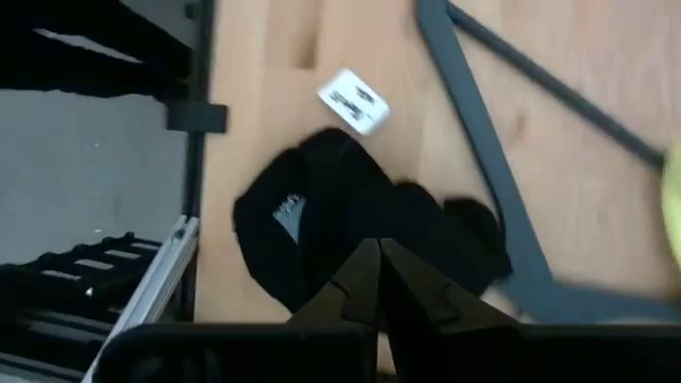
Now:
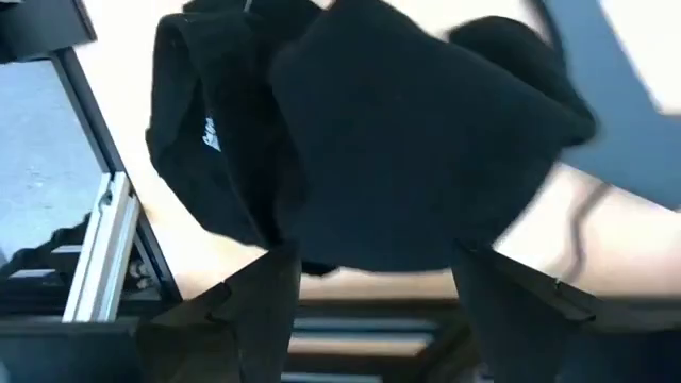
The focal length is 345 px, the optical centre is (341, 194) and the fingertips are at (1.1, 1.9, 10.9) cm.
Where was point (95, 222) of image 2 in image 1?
[167, 248]
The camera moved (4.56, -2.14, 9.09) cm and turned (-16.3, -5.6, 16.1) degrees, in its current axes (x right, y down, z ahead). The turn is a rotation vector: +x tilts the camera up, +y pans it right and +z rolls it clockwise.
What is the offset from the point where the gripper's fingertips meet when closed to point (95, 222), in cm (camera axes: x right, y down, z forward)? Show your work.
Same point in image 1: (167, 248)
Lens distortion: small
With the camera's turn undone = (167, 248) rotated by (16.3, 5.6, -16.1) degrees = (217, 189)
Parallax in x = 217 - 95 = 122 px
Pixels from centre = 217 - 341 = -124 px
Depth = (focal length * move right - pixels from centre * move ahead) / parallax = (345 * 4.56 - (-124) * 9.09) / 122 = (1573.2 - (-1127.16)) / 122 = 2700.36 / 122 = 22.1 cm
Right of the camera ≈ -16.0 cm
Down from the camera ≈ 1.8 cm
Offset = (right, down, depth) - fingertips = (-16.0, 1.8, 22.1) - (1.1, 1.9, 10.9) = (-17.1, -0.1, 11.2) cm
If I closed now, would that point be between the fingertips? no
